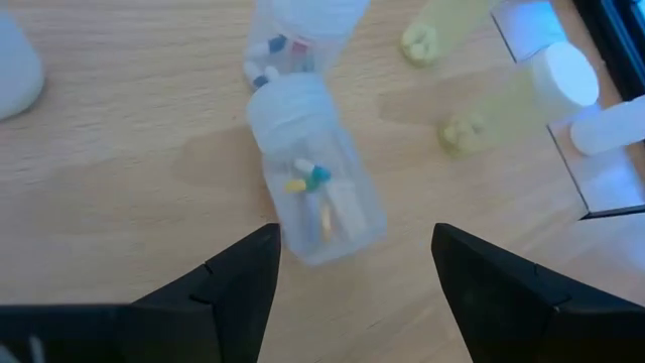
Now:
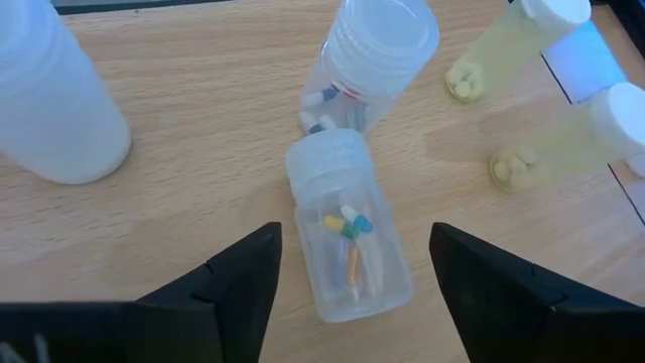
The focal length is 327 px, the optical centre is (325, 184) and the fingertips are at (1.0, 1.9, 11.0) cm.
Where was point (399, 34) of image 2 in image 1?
out of view
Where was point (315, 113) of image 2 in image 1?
[260, 64]
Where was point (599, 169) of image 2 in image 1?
[539, 134]
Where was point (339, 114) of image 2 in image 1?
[286, 66]
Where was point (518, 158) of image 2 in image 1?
[466, 123]
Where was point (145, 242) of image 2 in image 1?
[64, 189]
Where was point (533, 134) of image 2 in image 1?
[482, 98]
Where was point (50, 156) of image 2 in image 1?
out of view
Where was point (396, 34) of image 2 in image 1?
out of view
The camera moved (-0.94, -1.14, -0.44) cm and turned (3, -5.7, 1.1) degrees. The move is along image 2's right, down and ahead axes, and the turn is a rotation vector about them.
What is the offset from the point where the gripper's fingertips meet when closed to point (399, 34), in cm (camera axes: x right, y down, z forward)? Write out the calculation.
Same point in image 1: out of view, so can't triangulate
Estimated depth ≈ 9.8 cm
Right of the camera = (x − centre x) × depth / focal length = (399 − 325) × 9.8 / 327 = 2.2 cm
Down from the camera = (y − centre y) × depth / focal length = (34 − 184) × 9.8 / 327 = -4.5 cm
From the fingertips = (right, down, depth) − fingertips = (2.2, -4.5, 9.8) − (1.0, 1.9, 11.0) = (1.2, -6.4, -1.2) cm
Is that point where the fingertips would close? no
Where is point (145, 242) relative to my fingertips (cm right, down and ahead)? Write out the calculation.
Same point in image 1: (64, 189)
Lens distortion: small
With the camera's turn undone = (64, 189) rotated by (-3, 5.7, -1.1) degrees = (113, 210)
Disparity in x = 113 − 145 = -32 px
Pixels from centre = 113 − 325 = -212 px
Depth = (focal length × move right − pixels from centre × move ahead) / disparity = (327 × (-0.94) − (-212) × (-0.44)) / (-32) = (-307.38 − 93.28) / (-32) = -400.66 / (-32) = 12.5 cm
Right of the camera = (x − centre x) × depth / focal length = (145 − 325) × 12.5 / 327 = -6.9 cm
Down from the camera = (y − centre y) × depth / focal length = (242 − 184) × 12.5 / 327 = 2.2 cm
From the fingertips = (right, down, depth) − fingertips = (-6.9, 2.2, 12.5) − (1.0, 1.9, 11.0) = (-7.9, 0.3, 1.5) cm
Is that point where the fingertips would close? no
